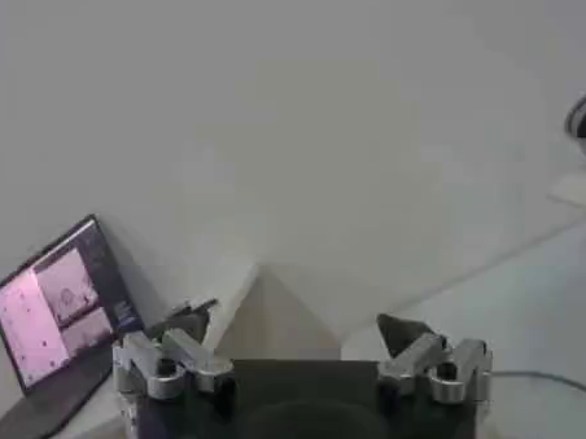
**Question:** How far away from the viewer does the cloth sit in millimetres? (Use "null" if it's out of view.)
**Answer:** null

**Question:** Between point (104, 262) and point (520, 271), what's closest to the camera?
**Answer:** It looks like point (520, 271) is nearer.

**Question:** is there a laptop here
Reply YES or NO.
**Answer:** YES

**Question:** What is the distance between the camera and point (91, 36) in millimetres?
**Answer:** It's about 714 millimetres away.

